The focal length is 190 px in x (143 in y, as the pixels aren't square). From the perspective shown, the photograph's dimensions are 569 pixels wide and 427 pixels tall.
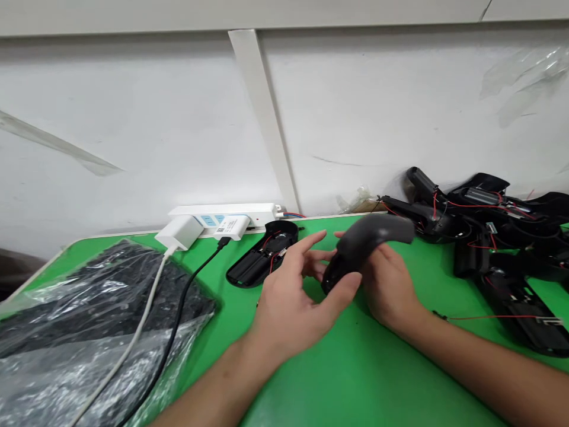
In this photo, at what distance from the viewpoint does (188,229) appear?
0.37 metres

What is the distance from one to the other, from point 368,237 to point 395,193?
261 millimetres

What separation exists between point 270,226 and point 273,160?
138 mm

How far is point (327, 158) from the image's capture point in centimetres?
29.8

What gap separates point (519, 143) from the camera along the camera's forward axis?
0.25 meters

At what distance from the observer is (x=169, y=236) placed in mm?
339

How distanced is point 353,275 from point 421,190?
241mm

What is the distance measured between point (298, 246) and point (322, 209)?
0.23 meters

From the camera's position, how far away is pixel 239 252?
353 mm

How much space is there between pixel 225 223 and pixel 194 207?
3.79 inches

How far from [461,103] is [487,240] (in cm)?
26.1

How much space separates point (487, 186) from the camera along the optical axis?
29.8 cm

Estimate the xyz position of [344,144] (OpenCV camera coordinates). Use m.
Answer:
(0.093, -0.142, 0.276)

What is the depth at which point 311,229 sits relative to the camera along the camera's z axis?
1.164 ft

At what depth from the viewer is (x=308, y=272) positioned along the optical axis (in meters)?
0.24

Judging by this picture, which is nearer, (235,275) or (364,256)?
(364,256)

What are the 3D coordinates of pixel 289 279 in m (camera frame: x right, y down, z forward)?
(0.006, 0.081, 0.176)

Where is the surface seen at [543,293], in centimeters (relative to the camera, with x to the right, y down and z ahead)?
(36.4, 15.3, 18.9)

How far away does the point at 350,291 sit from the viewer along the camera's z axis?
0.16 m
